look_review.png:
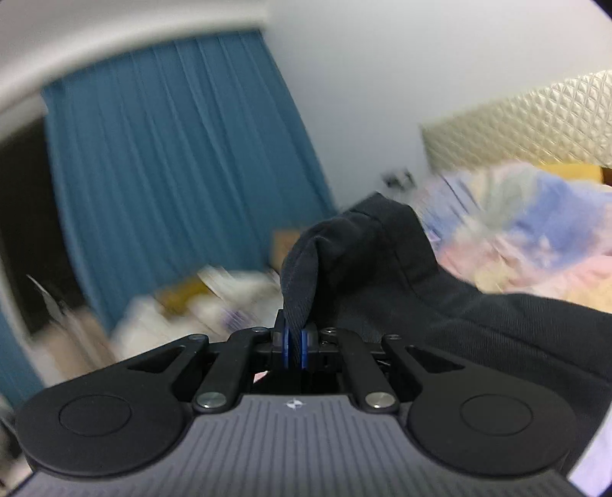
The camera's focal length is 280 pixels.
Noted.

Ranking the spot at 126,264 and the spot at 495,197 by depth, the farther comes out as the spot at 126,264.
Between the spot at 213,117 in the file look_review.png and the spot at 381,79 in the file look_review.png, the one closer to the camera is the spot at 381,79 in the file look_review.png.
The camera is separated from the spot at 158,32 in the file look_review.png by 4.6 ft.
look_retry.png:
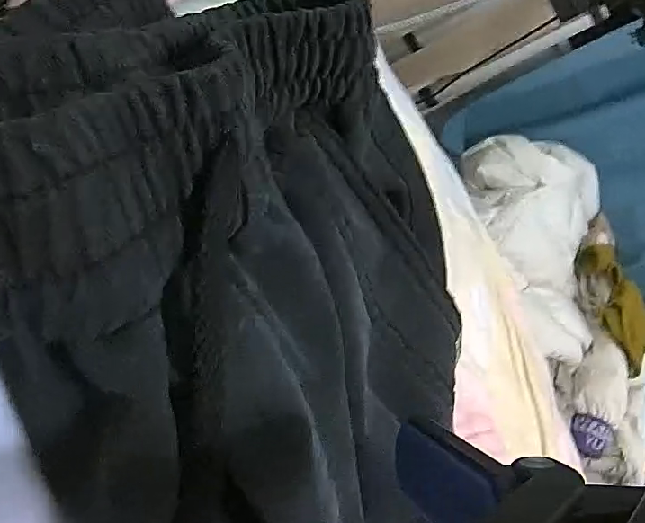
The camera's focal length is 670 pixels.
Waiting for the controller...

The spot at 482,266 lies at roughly 2.4 ft from the camera.
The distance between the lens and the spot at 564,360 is 4.5 ft.
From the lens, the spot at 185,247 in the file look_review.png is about 5.4 ft away.
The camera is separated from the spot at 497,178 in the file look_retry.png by 4.5 ft.
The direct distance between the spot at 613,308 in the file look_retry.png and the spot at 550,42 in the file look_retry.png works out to 1.9 ft.
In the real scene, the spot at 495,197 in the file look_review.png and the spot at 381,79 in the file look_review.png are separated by 3.4 ft, point to point.
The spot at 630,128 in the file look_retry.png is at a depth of 5.3 ft.
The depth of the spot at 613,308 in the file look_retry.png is 4.6 ft.
